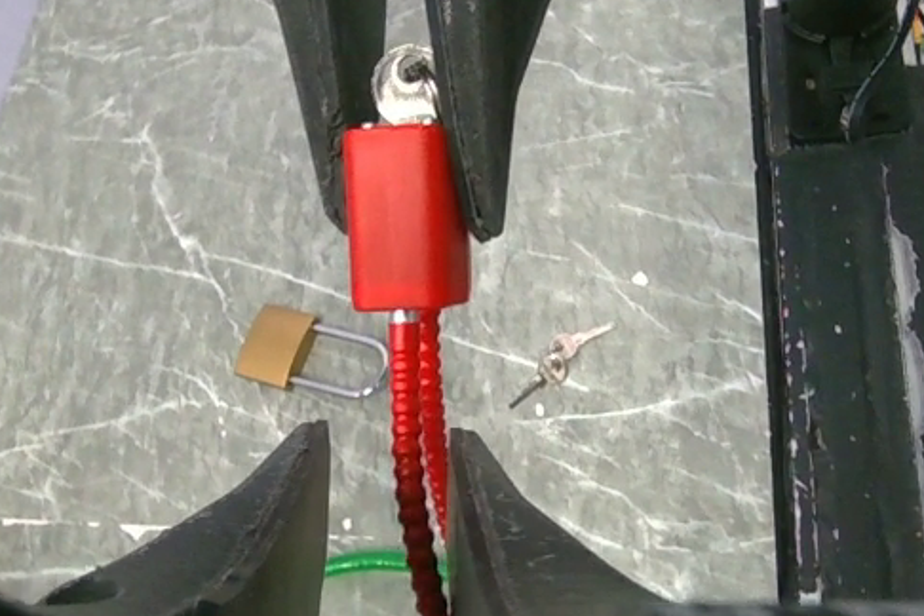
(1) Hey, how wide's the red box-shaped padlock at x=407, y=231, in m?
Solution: About 0.018 meters
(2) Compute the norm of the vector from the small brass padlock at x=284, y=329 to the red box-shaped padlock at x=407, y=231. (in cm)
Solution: About 46.1 centimeters
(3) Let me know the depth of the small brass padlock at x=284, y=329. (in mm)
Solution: About 585 millimeters
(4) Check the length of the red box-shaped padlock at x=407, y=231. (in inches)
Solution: About 1.2 inches
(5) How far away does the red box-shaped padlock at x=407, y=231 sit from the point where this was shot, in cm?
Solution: About 13.5 centimeters
